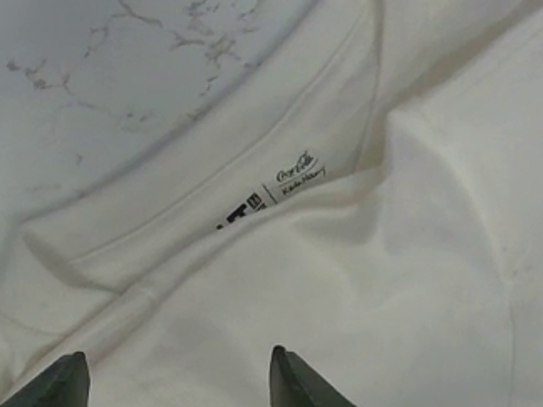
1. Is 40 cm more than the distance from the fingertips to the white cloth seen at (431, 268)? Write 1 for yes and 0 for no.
1
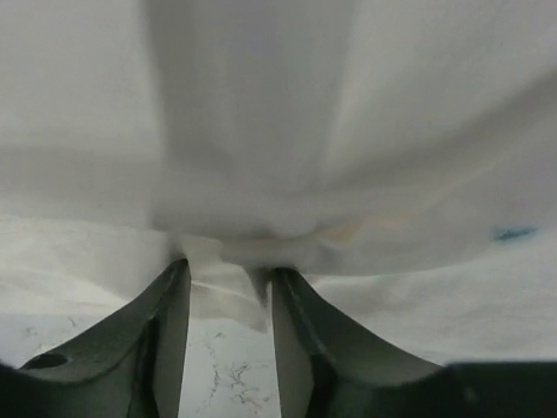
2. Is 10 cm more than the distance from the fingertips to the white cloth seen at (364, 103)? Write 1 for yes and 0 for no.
1
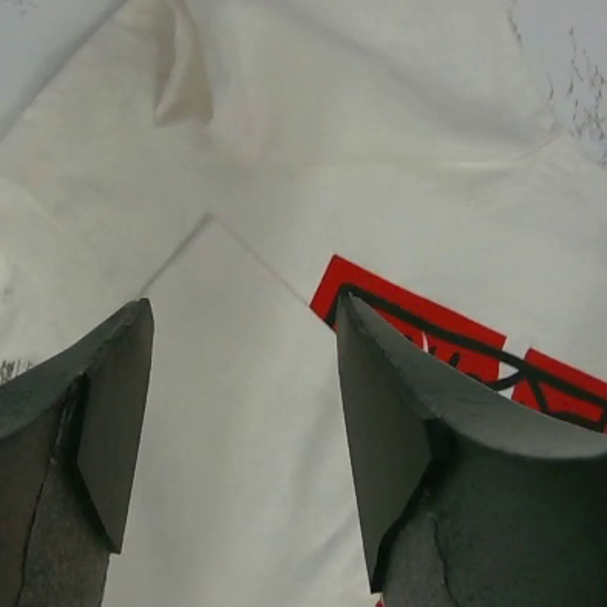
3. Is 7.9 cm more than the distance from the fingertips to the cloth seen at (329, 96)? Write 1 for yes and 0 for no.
0
